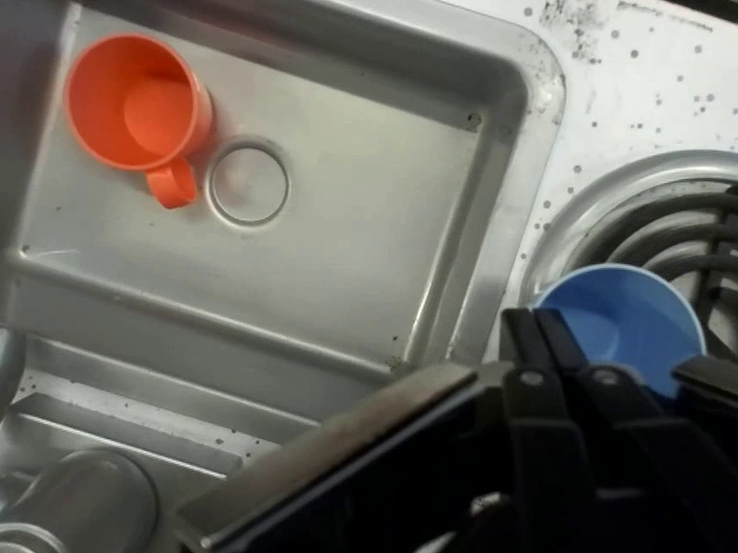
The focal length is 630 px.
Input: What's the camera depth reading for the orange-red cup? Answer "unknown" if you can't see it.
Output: 32.3 cm
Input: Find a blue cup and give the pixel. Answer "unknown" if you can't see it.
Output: (635, 321)
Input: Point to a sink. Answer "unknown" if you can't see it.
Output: (348, 203)
